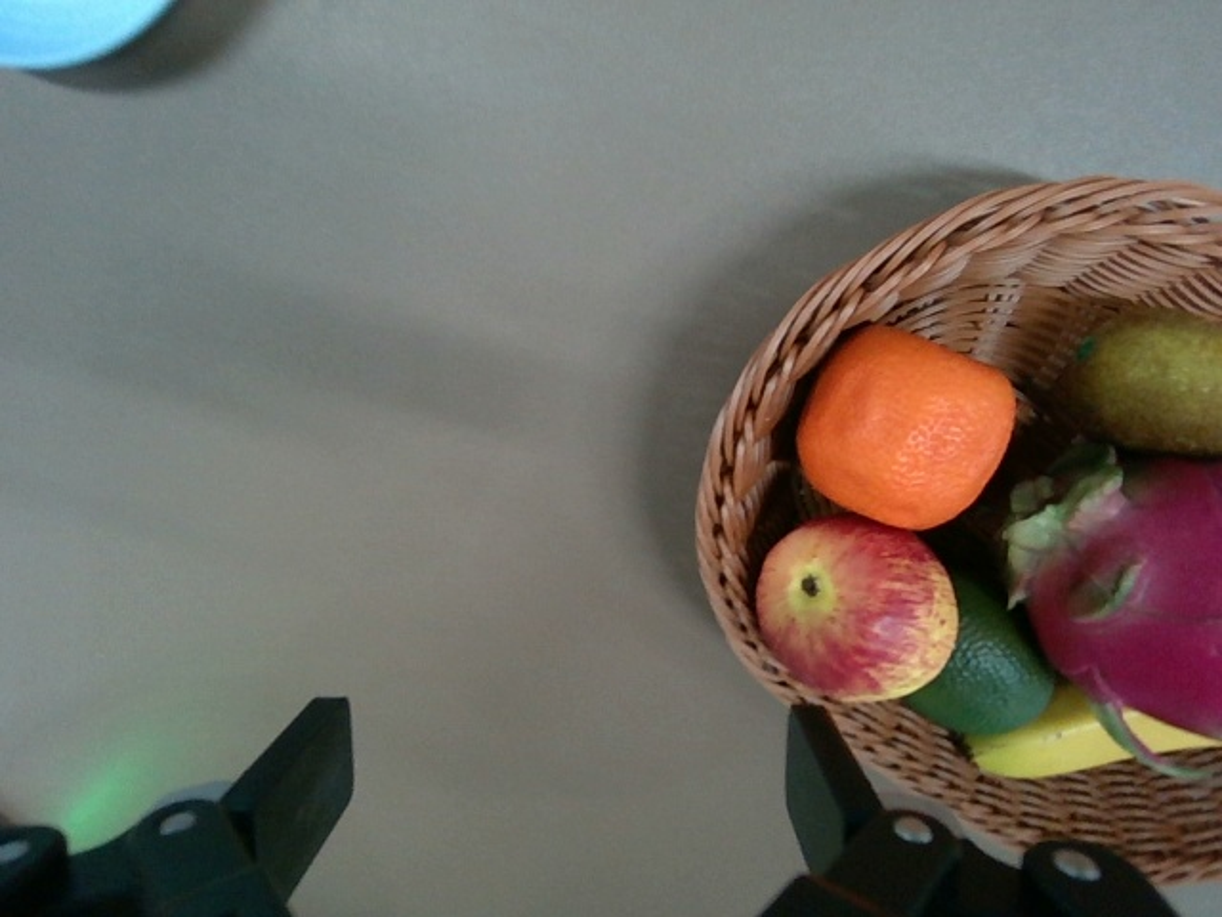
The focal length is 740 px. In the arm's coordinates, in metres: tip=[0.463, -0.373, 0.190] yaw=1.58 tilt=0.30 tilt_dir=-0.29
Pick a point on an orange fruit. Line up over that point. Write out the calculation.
Orange fruit: at (905, 425)
Where the gripper would land: (631, 446)
Offset right in the image ≈ 0.098 m
Offset up in the image ≈ 0.038 m
Image right, in the arm's axes = (cos(yaw), sin(yaw)) = (cos(1.58), sin(1.58)) = (-0.009, 1.000)
Image up, in the arm's axes = (-sin(yaw), cos(yaw)) = (-1.000, -0.009)
Move = offset right × image right + offset up × image up = 0.098 × (-0.009, 1.000) + 0.038 × (-1.000, -0.009) = (-0.039, 0.098) m
Goal = tip + move = (0.463, -0.373) + (-0.039, 0.098) = (0.424, -0.275) m
Length of the move = √((-0.039)² + 0.098²) = 0.105 m
Lined up to begin with (within 0.02 m)? 0.105 ≥ 0.02, so no
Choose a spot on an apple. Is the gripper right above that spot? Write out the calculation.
Apple: at (854, 597)
Where the gripper would land: (631, 446)
Offset right in the image ≈ 0.085 m
Offset up in the image ≈ -0.020 m
Image right, in the arm's axes = (cos(yaw), sin(yaw)) = (cos(1.58), sin(1.58)) = (-0.009, 1.000)
Image up, in the arm's axes = (-sin(yaw), cos(yaw)) = (-1.000, -0.009)
Move = offset right × image right + offset up × image up = 0.085 × (-0.009, 1.000) + (-0.020) × (-1.000, -0.009) = (0.019, 0.085) m
Goal = tip + move = (0.463, -0.373) + (0.019, 0.085) = (0.482, -0.288) m
Length of the move = √(0.019² + 0.085²) = 0.087 m
Lined up (within 0.02 m)? 0.087 ≥ 0.02, so no
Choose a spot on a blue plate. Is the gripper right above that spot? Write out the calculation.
Blue plate: at (44, 33)
Where the gripper would land: (631, 446)
Offset right in the image ≈ -0.224 m
Offset up in the image ≈ 0.174 m
Image right, in the arm's axes = (cos(yaw), sin(yaw)) = (cos(1.58), sin(1.58)) = (-0.009, 1.000)
Image up, in the arm's axes = (-sin(yaw), cos(yaw)) = (-1.000, -0.009)
Move = offset right × image right + offset up × image up = -0.224 × (-0.009, 1.000) + 0.174 × (-1.000, -0.009) = (-0.172, -0.226) m
Goal = tip + move = (0.463, -0.373) + (-0.172, -0.226) = (0.291, -0.599) m
Length of the move = √((-0.172)² + (-0.226)²) = 0.284 m
Lined up (within 0.02 m)? 0.284 ≥ 0.02, so no
